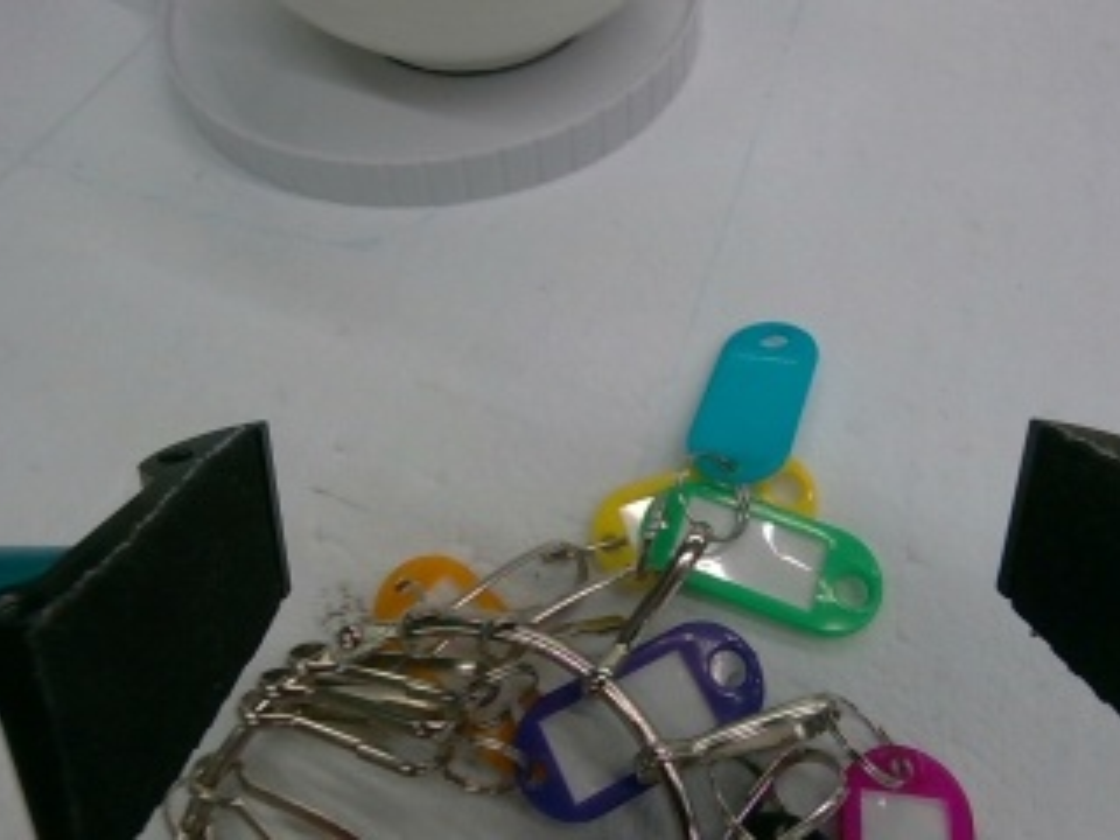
I'm about to grab the teal tag at [754, 400]. How wide is it? Report lengths in m. about 0.021 meters
What is the distance between the camera and the teal tag at [754, 400]? Report lengths in m. about 0.162 meters
Which one is closer up, the pink tag at [904, 796] or the orange tag at [421, 586]? the pink tag
How far off is the purple tag at [642, 698] from whoever took this picture? Report lengths in m. about 0.133 meters
Find the distance between the green tag at [771, 561] and the camera. Report lengths in m. about 0.148 meters
How far would I have to move to get from the teal tag at [754, 400] to the purple tag at [642, 698] in a straight line? Report lengths in m. about 0.066 meters
